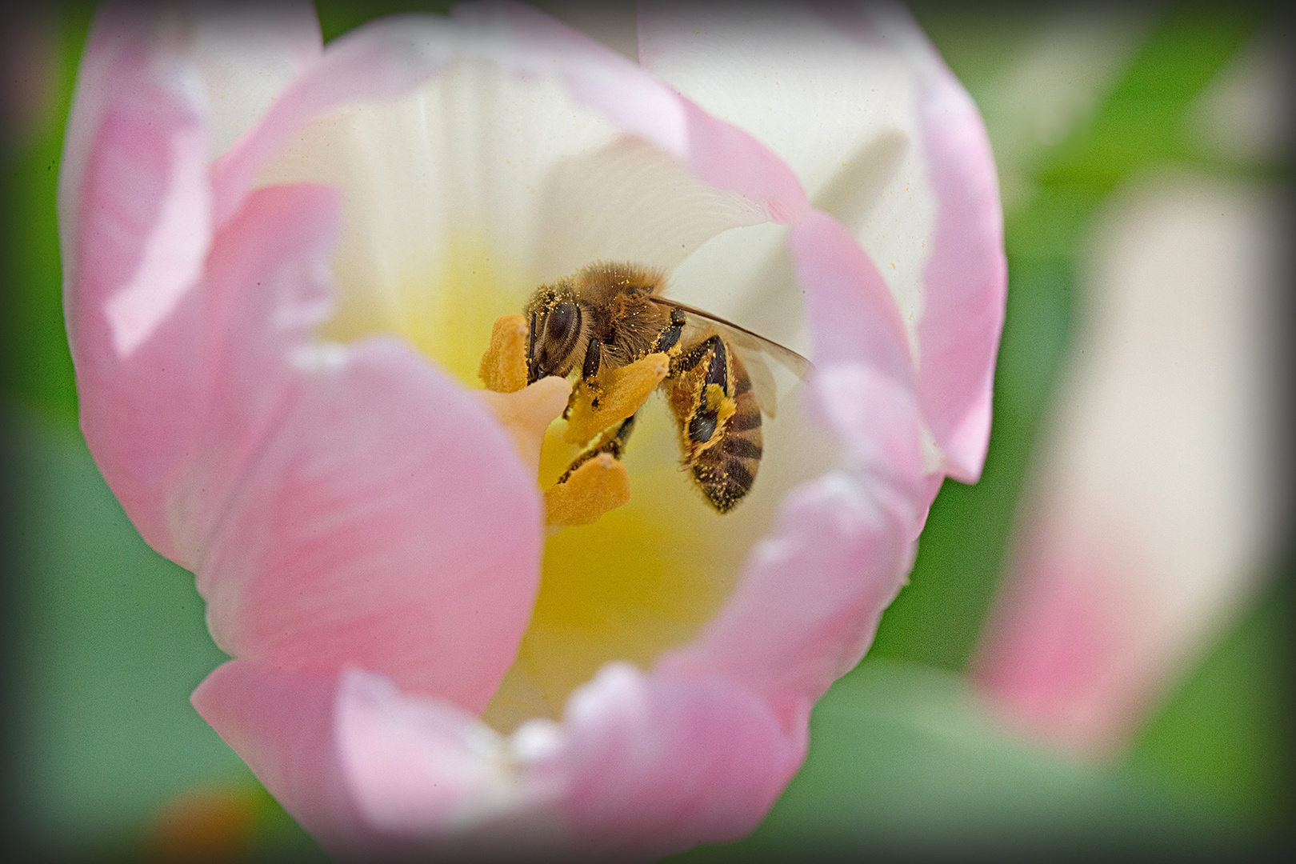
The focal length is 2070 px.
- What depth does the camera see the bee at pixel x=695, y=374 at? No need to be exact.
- 0.08 m or so.
